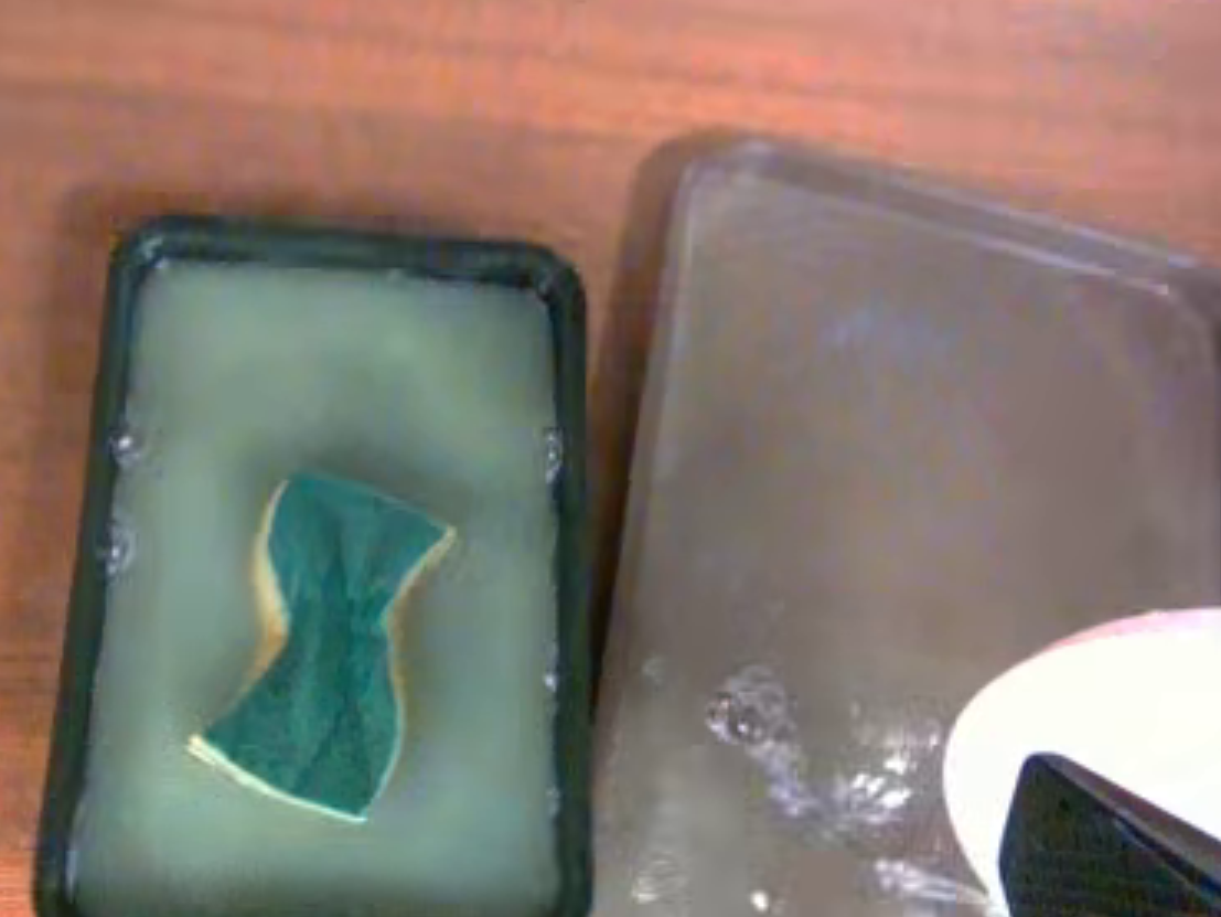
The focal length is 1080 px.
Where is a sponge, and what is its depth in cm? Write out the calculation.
Position in the image: (306, 736)
Edges: (278, 795), (376, 492)
Size in pixels = sqrt((376 - 278)^2 + (795 - 492)^2) = 318 px
Actual size: about 11.5 cm
Distance from the camera = focal length * actual size / size in pixels = 1080 * 11.5 / 318 = 39.1 cm
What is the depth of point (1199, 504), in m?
0.504
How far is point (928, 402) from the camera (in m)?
0.497
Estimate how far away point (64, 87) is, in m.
0.475
